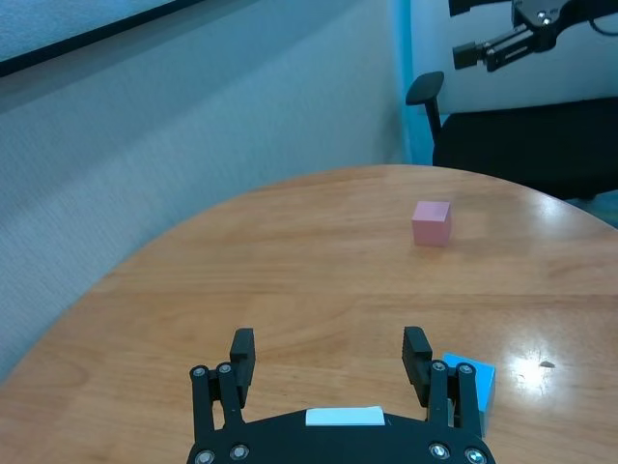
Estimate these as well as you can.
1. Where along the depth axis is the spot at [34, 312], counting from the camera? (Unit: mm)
Close to 425 millimeters.
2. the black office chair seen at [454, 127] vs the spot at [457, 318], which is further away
That would be the black office chair seen at [454, 127].
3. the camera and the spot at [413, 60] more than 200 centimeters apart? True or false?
False
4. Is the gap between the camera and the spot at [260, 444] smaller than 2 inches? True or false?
False
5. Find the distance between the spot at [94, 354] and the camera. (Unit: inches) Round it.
15 inches.
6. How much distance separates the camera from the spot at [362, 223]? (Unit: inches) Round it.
I'd estimate 16 inches.
